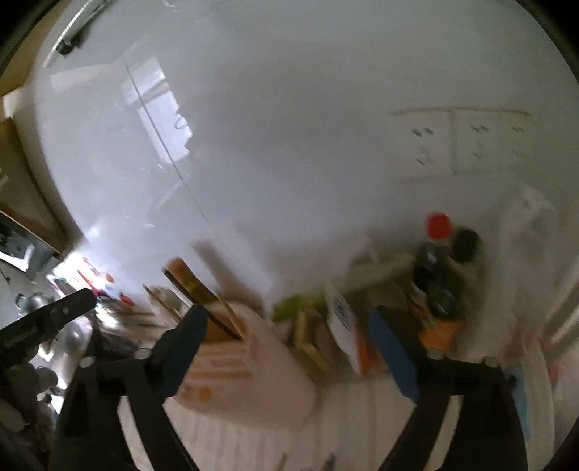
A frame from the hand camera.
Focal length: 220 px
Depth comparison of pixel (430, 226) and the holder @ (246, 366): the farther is pixel (430, 226).
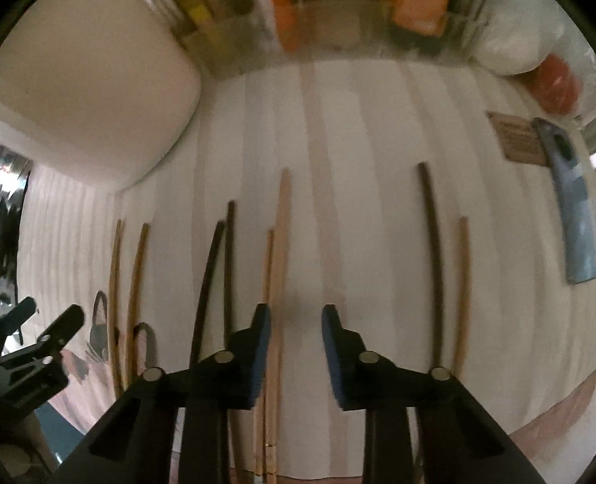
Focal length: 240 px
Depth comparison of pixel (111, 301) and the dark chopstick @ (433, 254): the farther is pixel (111, 301).
